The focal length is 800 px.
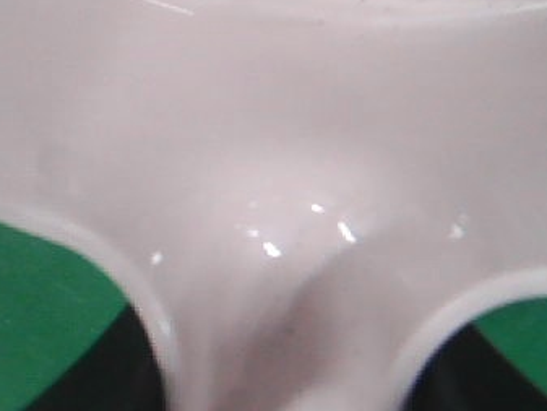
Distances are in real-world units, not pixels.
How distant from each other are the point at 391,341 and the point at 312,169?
0.039 m

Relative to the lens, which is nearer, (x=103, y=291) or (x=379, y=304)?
(x=379, y=304)

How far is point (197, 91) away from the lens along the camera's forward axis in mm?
140

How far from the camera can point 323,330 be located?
104 millimetres

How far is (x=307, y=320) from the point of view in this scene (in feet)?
0.346

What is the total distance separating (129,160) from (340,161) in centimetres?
3.3

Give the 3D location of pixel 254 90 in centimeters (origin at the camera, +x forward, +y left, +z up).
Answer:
(14.1, 0.4, 2.0)

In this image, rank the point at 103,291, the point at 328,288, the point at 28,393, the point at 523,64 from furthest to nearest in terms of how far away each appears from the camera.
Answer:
the point at 28,393
the point at 103,291
the point at 523,64
the point at 328,288

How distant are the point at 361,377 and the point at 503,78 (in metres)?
0.063

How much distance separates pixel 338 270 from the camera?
0.110 m

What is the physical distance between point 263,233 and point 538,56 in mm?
57

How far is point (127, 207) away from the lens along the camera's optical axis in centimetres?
11.5

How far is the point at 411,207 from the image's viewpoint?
0.378ft

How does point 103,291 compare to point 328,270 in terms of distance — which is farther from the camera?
point 103,291

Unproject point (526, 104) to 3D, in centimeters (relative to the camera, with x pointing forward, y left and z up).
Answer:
(12.4, -3.9, 1.6)

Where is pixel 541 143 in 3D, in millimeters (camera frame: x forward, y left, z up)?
(117, -39, 9)

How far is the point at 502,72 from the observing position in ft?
0.432

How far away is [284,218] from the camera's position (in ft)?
0.388

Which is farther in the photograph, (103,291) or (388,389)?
(103,291)

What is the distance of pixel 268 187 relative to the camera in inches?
4.83

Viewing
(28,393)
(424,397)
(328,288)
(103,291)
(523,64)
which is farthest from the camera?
(28,393)

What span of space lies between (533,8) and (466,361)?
0.081 meters

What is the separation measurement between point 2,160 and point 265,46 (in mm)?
56
